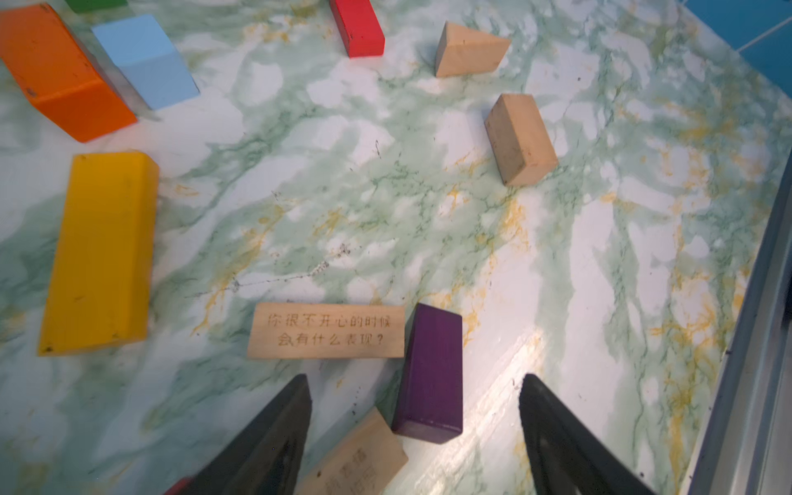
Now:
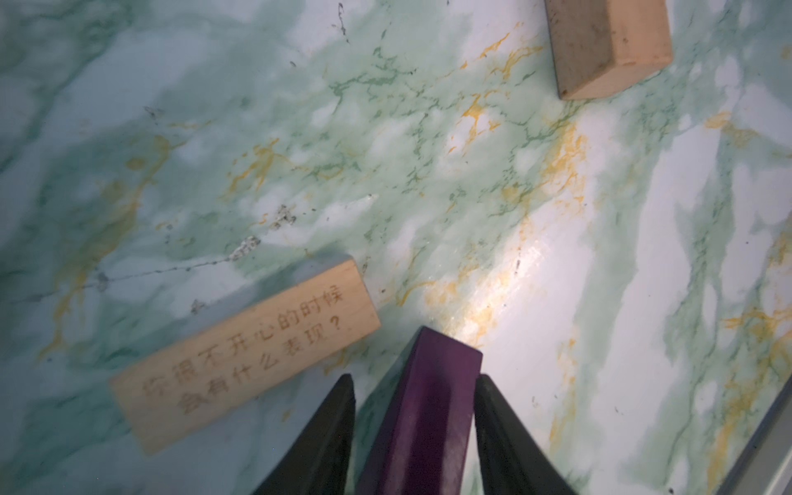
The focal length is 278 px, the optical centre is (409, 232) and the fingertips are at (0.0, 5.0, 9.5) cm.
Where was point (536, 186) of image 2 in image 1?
[496, 235]
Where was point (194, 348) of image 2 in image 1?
[302, 309]
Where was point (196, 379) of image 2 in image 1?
[294, 328]
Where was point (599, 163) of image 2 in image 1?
[535, 221]
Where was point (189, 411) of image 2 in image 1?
[281, 344]
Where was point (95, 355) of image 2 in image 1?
[224, 332]
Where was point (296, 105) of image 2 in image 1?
[352, 190]
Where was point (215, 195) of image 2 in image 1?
[304, 237]
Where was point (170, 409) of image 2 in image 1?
[273, 337]
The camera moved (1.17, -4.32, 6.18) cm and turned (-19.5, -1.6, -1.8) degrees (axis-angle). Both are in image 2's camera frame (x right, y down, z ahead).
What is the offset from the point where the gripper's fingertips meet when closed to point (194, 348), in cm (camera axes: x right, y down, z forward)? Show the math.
Match in image 1: (302, 309)
Lens distortion: small
Without the rotation = (302, 309) rotated by (19.5, 1.6, 1.8) degrees = (313, 209)
Shift in y = 209 − 348 = -139 px
Pixels from centre = 209 − 232 = -23 px
Depth = (focal length × move down − pixels from centre × move ahead) ÷ shift = (278 × (-4.32) − (-23) × 6.18) ÷ (-139) = (-1200.96 − (-142.14)) ÷ (-139) = -1058.82 ÷ (-139) = 7.6 cm
Right of the camera ≈ -5.9 cm
Down from the camera ≈ 3.0 cm
From the fingertips = (right, down, depth) − fingertips = (-5.9, 3.0, 7.6) − (0.0, 5.0, 9.5) = (-5.9, -2.0, -1.9) cm
Would closing now pinch that exact spot? no
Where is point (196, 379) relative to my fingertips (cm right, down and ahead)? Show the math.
Match in image 1: (294, 328)
Lens distortion: small
Without the rotation = (294, 328) rotated by (19.5, 1.6, 1.8) degrees = (307, 226)
Shift in y = 226 − 379 = -153 px
Pixels from centre = 226 − 232 = -6 px
Depth = (focal length × move down − pixels from centre × move ahead) ÷ shift = (278 × (-4.32) − (-6) × 6.18) ÷ (-153) = (-1200.96 − (-37.08)) ÷ (-153) = -1163.88 ÷ (-153) = 7.6 cm
Right of the camera ≈ -5.8 cm
Down from the camera ≈ 3.8 cm
From the fingertips = (right, down, depth) − fingertips = (-5.8, 3.8, 7.6) − (0.0, 5.0, 9.5) = (-5.8, -1.2, -1.9) cm
Would closing now pinch that exact spot? no
